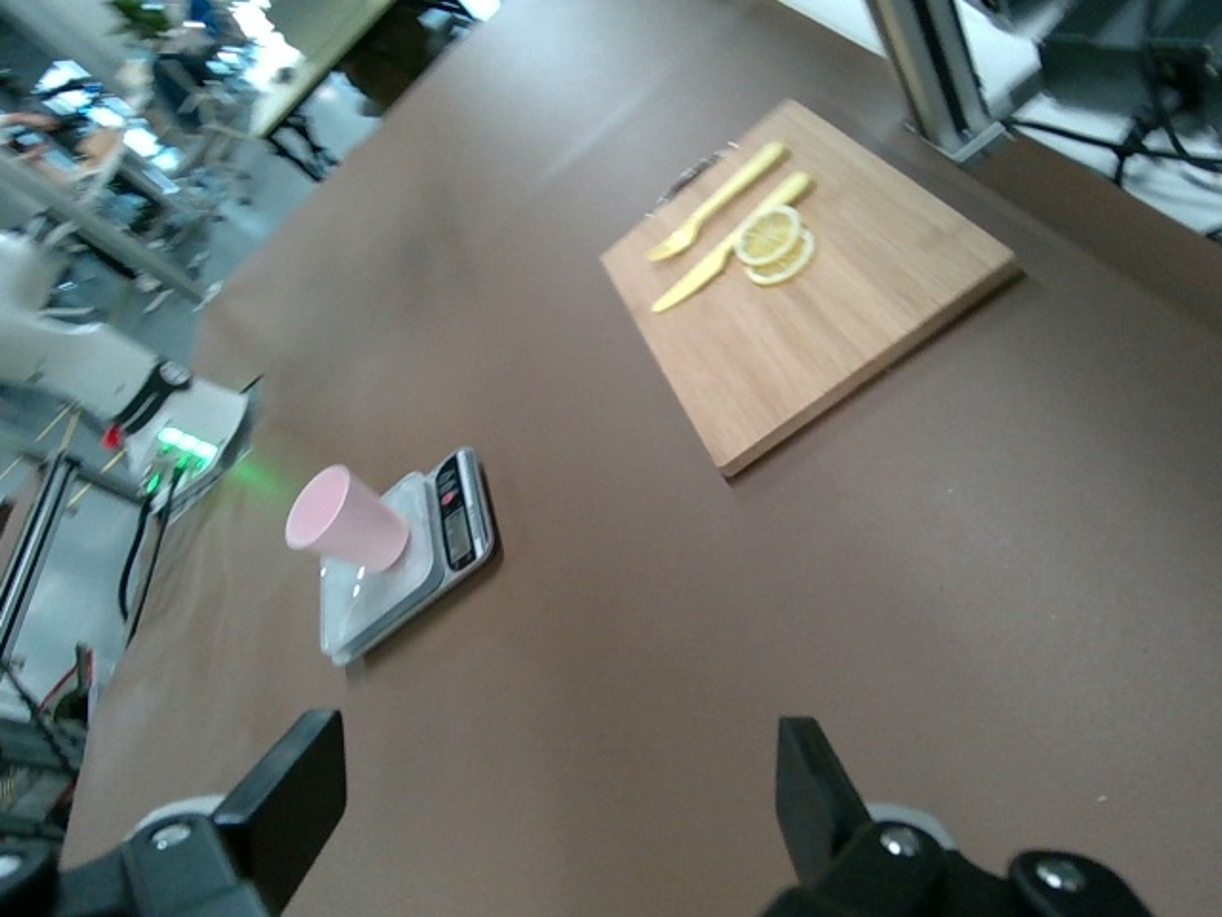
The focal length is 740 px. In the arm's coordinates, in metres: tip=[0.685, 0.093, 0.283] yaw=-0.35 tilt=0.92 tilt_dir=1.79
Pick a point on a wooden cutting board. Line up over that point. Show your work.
Wooden cutting board: pixel (860, 325)
Where the gripper would land: (930, 856)
Offset right in the picture ≈ 0.037 m (measured parallel to the ground, though from here the point appears left of the landing spot)
Offset up in the picture ≈ 0.328 m
Picture right, in the arm's axes = (cos(yaw), sin(yaw)) = (cos(-0.35), sin(-0.35)) = (0.939, -0.343)
Picture up, in the arm's axes = (-sin(yaw), cos(yaw)) = (0.343, 0.939)
Move = offset right × picture right + offset up × picture up = 0.037 × (0.939, -0.343) + 0.328 × (0.343, 0.939) = (0.147, 0.295) m
Goal = tip + move = (0.685, 0.093) + (0.147, 0.295) = (0.832, 0.388) m
Length of the move = √(0.147² + 0.295²) = 0.330 m
Lined up already (within 0.02 m)? 0.330 ≥ 0.02, so no
